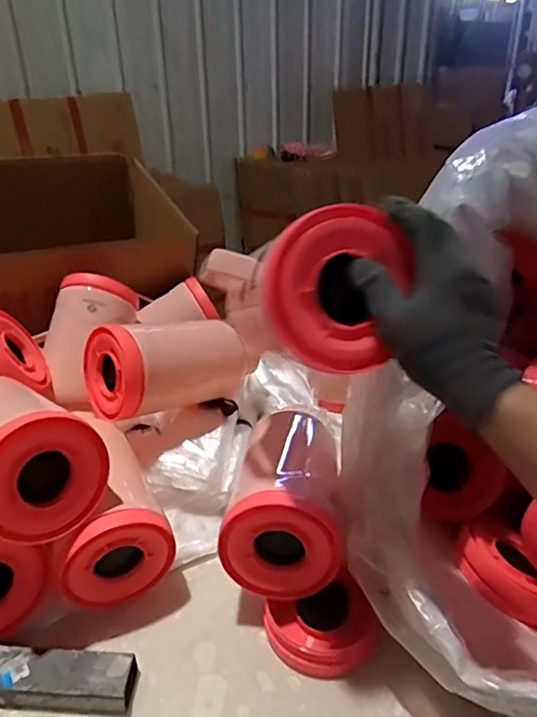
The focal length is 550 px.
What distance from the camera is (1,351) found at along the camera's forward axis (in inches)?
29.33

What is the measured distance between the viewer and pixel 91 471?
0.57 metres

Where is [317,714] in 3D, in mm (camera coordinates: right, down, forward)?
(49, 357, 550)

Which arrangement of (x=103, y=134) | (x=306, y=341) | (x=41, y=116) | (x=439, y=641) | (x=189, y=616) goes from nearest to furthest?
(x=306, y=341), (x=439, y=641), (x=189, y=616), (x=41, y=116), (x=103, y=134)

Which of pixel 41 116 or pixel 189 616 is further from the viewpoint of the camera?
pixel 41 116

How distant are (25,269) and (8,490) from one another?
0.55 metres

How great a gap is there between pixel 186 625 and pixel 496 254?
541mm

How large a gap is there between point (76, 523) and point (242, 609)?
0.23m

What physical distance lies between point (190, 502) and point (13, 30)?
250.1cm

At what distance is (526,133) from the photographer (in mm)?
585

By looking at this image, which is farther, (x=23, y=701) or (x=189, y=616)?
(x=189, y=616)

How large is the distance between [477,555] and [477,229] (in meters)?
0.37

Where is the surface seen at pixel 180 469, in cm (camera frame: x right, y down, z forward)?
(-12.3, 15.4, 76.1)

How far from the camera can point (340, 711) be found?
0.55 meters

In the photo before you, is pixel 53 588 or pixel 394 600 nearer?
pixel 394 600

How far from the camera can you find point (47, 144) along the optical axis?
2249mm

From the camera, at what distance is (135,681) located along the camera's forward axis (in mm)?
568

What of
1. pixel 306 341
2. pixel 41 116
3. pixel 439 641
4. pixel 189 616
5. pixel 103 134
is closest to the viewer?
pixel 306 341

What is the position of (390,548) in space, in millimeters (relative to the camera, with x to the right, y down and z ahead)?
(121, 189, 546)

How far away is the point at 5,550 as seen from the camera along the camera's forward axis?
0.58 meters

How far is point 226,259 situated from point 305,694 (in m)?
0.45

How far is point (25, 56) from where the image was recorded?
2447 mm

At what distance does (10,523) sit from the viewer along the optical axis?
1.706 ft
